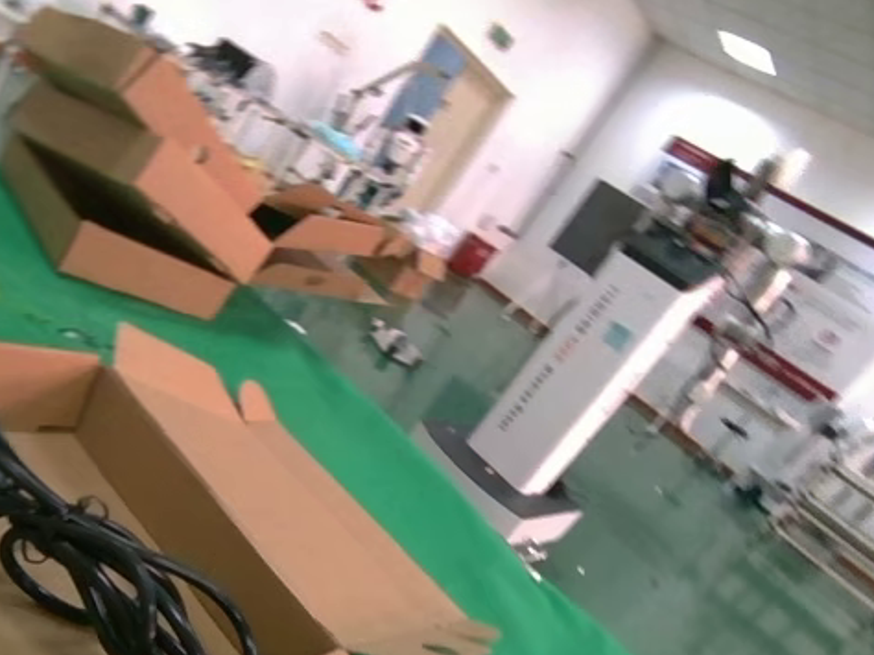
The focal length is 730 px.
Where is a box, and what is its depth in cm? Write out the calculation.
Location: (98, 61)
Opposite edges: (135, 123), (174, 64)
Apparent span = √((174 - 135)² + (123 - 64)²) = 71 px
True span ≈ 5.8 cm
Depth = focal length · true span / apparent span = 730 · 5.8 / 71 = 59.6 cm
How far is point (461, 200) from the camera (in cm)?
692.2
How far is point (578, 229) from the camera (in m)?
6.645
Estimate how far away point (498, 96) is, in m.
6.513
